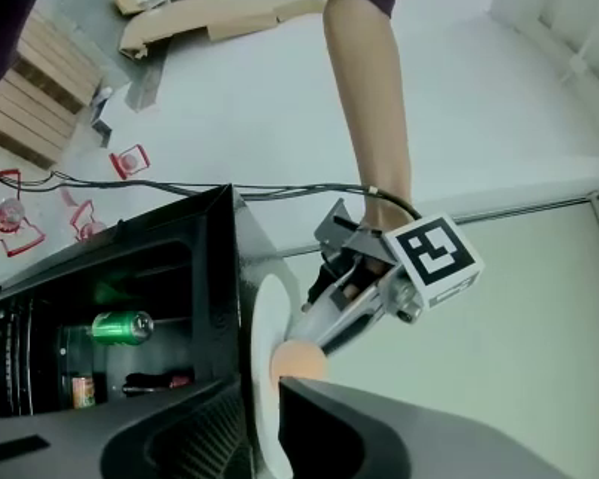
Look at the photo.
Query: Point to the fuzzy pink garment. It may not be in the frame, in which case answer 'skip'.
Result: skip
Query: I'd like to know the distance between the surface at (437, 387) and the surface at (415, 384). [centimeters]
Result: Approximately 8 centimetres.
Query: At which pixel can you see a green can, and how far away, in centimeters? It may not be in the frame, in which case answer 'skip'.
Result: (122, 325), 28 centimetres
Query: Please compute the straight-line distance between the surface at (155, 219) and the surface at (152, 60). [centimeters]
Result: Around 174 centimetres, point to point.
